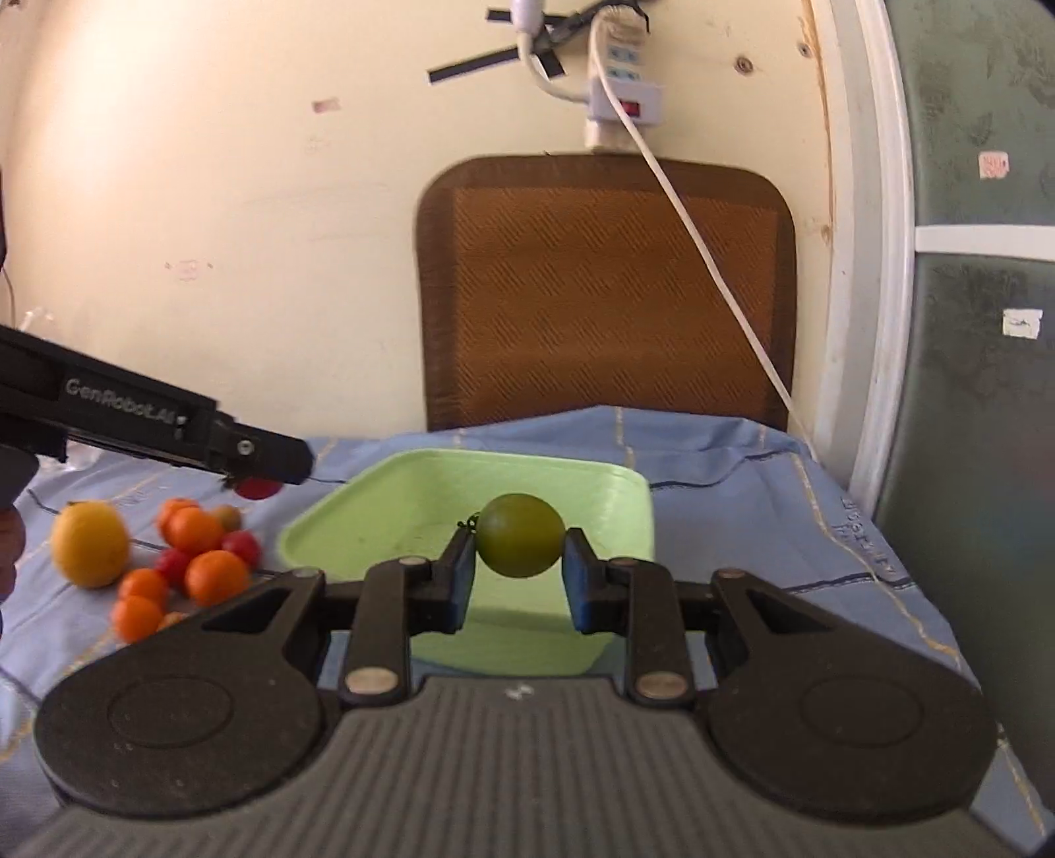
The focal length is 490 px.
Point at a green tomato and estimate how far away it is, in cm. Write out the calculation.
Pixel: (521, 545)
Opposite edges: (520, 493), (520, 578)
Span in pixels = 578 − 493 = 85 px
Actual span ≈ 2.5 cm
Depth = focal length × actual span / span in pixels = 490 × 2.5 / 85 = 14.4 cm
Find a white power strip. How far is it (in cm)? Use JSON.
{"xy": [620, 93], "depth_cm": 35.3}
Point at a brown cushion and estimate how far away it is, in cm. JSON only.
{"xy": [604, 291], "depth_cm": 45.5}
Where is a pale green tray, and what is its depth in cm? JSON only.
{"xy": [462, 476], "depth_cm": 34.4}
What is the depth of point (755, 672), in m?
0.055
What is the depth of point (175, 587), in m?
0.228
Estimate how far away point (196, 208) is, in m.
0.472
